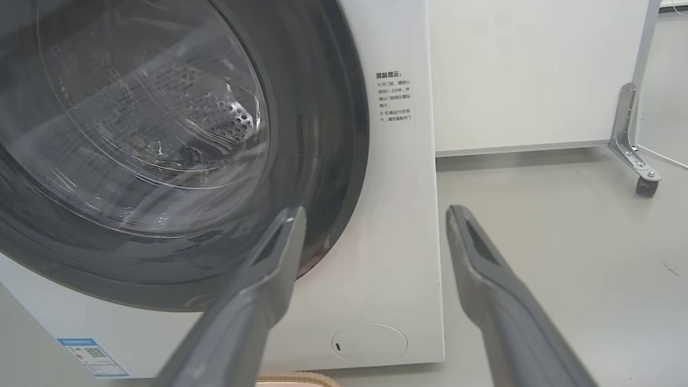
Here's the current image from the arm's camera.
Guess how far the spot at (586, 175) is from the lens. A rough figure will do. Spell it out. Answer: Nine hundred seventy-nine millimetres.
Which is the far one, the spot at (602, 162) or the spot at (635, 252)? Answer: The spot at (602, 162).
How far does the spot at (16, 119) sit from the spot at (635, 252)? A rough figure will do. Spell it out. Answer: One thousand forty-two millimetres.
